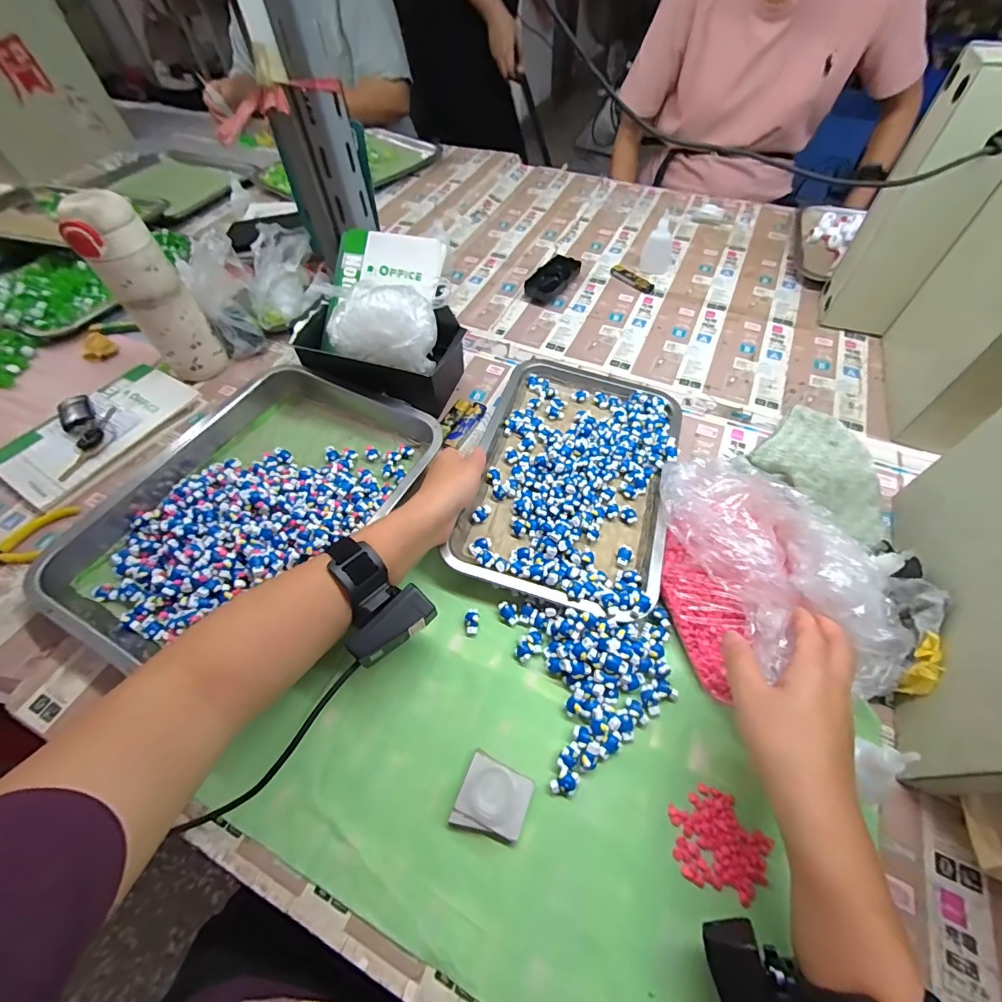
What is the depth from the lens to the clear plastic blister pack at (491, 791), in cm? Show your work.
Opposite edges: (480, 751), (453, 826)
Real size across the line of sight ≈ 5.9 cm
Apparent size = sqrt((480 - 453)^2 + (826 - 751)^2) = 80 px
Focal length ≈ 440 px
Depth = focal length * real size / apparent size = 440 * 5.9 / 80 = 32.5 cm
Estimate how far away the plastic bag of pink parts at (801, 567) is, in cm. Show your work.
Opposite edges: (717, 459), (875, 697)
Real size across the line of sight ≈ 25.0 cm
Apparent size = sqrt((875 - 717)^2 + (697 - 459)^2) = 286 px
Depth = focal length * real size / apparent size = 440 * 25.0 / 286 = 38.5 cm
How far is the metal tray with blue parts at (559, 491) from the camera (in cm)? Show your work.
Opposite edges: (607, 376), (548, 602)
Real size across the line of sight ≈ 25.8 cm
Apparent size = sqrt((607 - 548)^2 + (602 - 376)^2) = 234 px
Depth = focal length * real size / apparent size = 440 * 25.8 / 234 = 48.5 cm
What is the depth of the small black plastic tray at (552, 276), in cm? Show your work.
Opposite edges: (573, 258), (530, 301)
Real size across the line of sight ≈ 9.9 cm
Apparent size = sqrt((573 - 530)^2 + (301 - 258)^2) = 61 px
Depth = focal length * real size / apparent size = 440 * 9.9 / 61 = 71.4 cm
